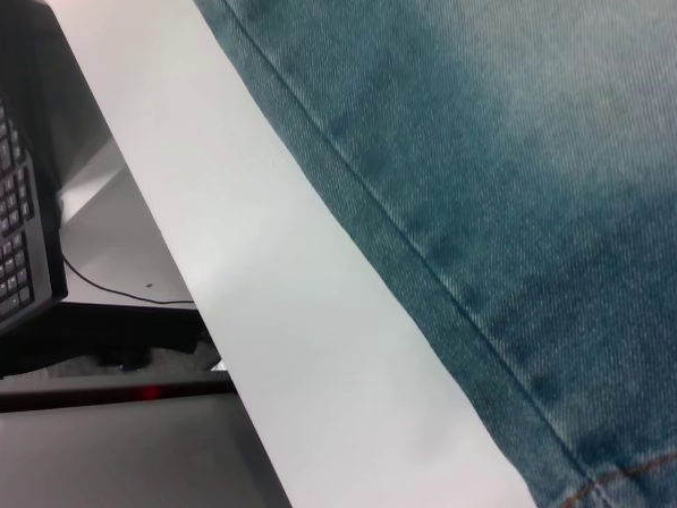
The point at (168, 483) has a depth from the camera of 56.0 centimeters.
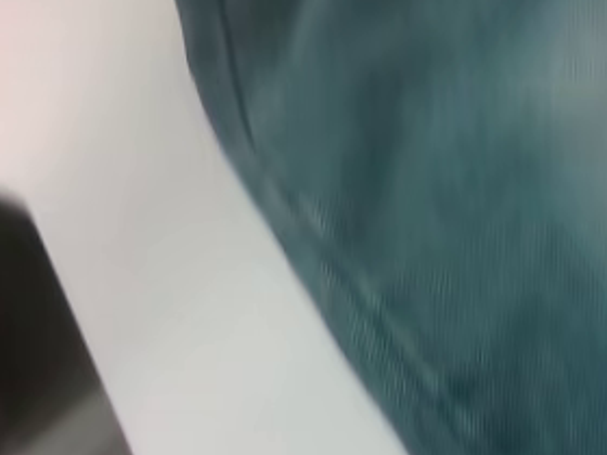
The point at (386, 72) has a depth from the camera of 39.4 centimeters.
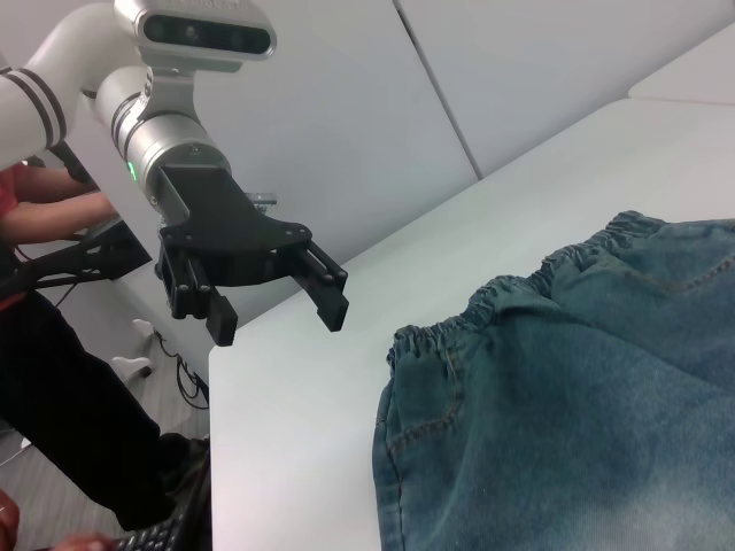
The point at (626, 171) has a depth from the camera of 68.2 centimeters.
